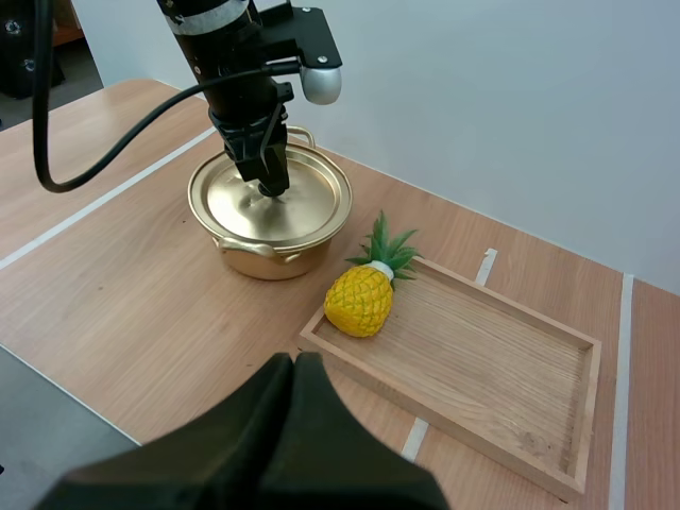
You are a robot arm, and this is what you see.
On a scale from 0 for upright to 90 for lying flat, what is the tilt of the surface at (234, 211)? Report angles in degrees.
81°
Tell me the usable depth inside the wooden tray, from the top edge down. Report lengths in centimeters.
1.5 centimeters
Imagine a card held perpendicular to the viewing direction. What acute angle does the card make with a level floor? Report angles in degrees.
43°
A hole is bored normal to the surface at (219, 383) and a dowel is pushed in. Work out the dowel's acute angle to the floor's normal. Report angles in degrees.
0°
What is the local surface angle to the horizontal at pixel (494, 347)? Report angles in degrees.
0°
